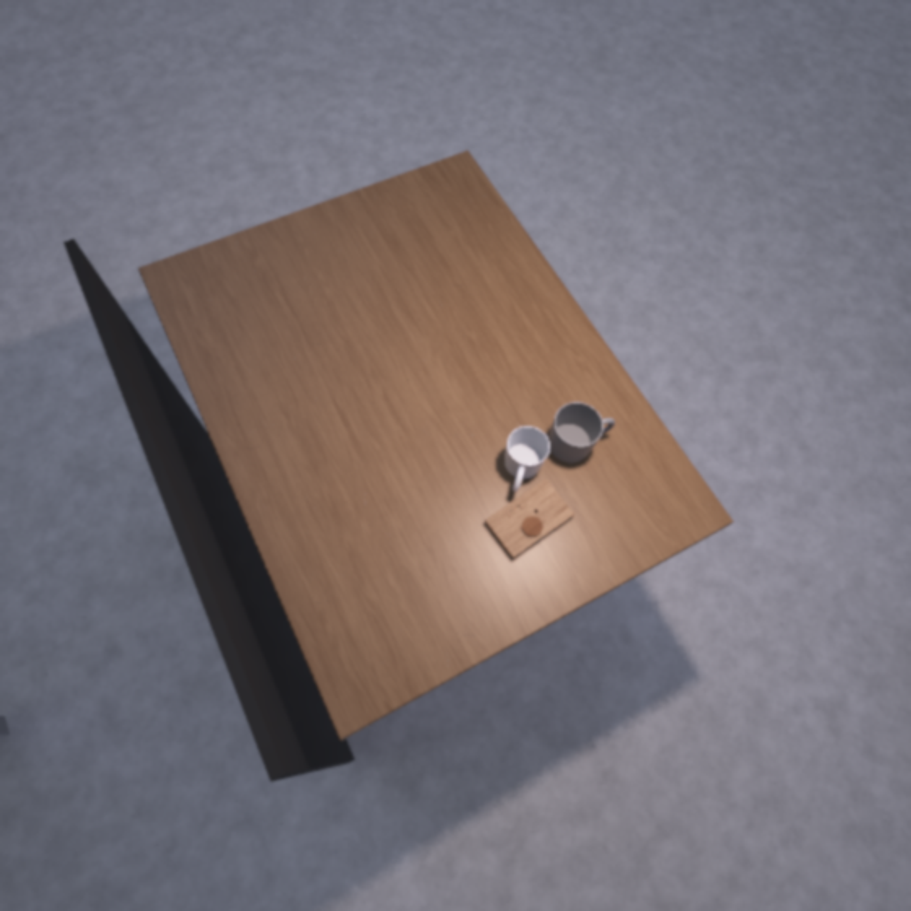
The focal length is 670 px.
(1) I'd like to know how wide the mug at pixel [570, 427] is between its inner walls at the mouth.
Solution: Roughly 8.2 cm.
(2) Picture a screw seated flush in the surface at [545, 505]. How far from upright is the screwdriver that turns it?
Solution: Roughly 1°.
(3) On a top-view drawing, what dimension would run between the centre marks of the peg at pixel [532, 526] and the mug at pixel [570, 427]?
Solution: Roughly 18.5 cm.
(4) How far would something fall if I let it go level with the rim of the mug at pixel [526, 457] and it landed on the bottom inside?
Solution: Roughly 6.7 cm.
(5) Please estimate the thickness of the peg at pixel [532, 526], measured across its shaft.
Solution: Roughly 3.6 cm.
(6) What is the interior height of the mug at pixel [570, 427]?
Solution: Roughly 7.7 cm.
